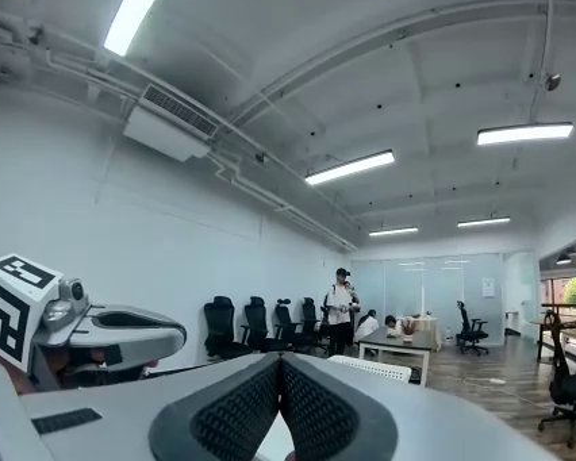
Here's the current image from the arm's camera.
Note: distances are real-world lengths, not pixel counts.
If I drew a straight line from point (254, 291) to point (261, 157), how long would it be?

2.11 meters

Report the depth value at point (317, 206).

4.87 meters

what depth is point (208, 326) at

2.36 meters

From where this photo was taken, how far away is point (115, 235)?

1.85 meters

how much further is point (372, 222) than point (254, 291) from the cam

2.64 meters

which one is more distant point (261, 157) or point (464, 256)

Point (464, 256)

Any idea how far point (372, 222) is from point (464, 256)?

2.69 meters

